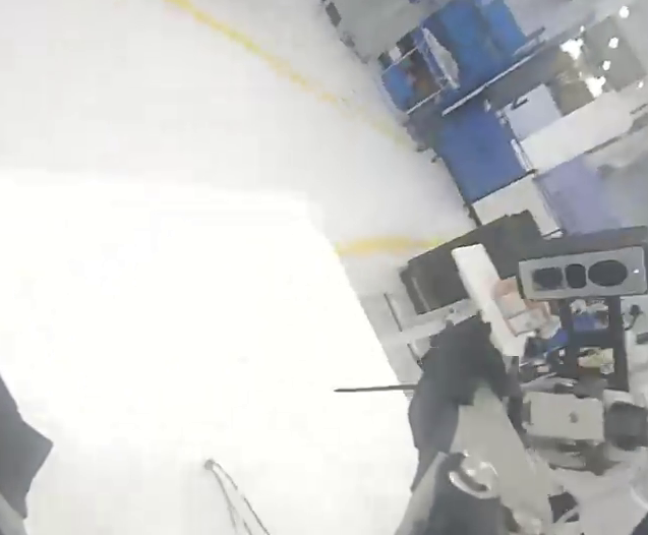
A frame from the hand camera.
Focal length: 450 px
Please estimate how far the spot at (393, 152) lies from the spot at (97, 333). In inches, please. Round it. 211 in
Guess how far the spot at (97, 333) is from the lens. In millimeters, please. 316 mm
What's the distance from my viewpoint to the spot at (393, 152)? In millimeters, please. 5449 mm
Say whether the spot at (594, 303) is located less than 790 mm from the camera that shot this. yes
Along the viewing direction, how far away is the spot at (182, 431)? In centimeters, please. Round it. 34 cm
